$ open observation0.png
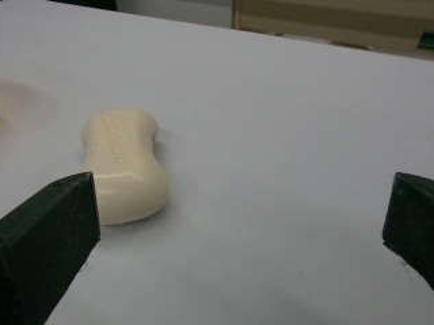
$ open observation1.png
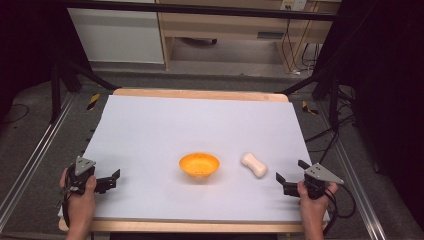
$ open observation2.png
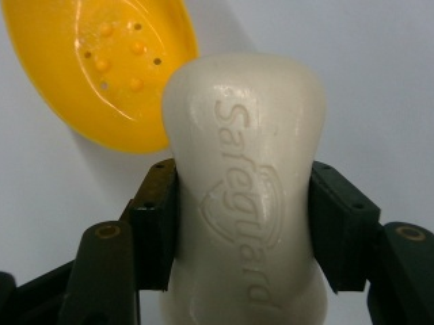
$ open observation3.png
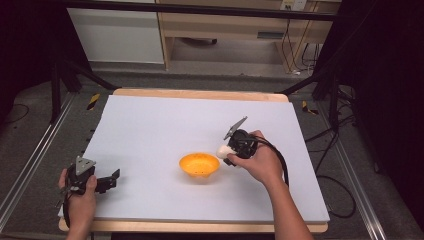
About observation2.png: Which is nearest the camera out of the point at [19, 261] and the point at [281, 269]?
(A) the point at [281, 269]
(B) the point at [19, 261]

(A)

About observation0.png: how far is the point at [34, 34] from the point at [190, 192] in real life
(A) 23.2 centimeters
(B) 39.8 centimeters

(B)

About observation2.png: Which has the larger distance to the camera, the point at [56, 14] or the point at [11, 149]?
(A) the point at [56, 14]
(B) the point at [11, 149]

(B)

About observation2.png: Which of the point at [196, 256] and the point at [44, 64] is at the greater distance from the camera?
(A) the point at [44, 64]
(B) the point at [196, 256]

(A)

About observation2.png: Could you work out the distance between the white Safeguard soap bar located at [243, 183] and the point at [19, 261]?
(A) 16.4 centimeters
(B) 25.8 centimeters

(A)

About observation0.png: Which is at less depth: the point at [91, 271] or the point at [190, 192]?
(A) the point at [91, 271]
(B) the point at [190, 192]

(A)

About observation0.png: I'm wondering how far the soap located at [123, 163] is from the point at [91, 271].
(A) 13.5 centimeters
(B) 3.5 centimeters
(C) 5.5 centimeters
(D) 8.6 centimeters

(C)

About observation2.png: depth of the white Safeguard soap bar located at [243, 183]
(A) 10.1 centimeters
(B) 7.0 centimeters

(B)

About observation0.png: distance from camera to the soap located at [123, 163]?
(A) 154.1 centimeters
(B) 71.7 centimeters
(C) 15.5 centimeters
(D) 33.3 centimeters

(C)

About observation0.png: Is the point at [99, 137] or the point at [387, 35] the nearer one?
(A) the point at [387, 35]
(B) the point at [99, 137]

(B)

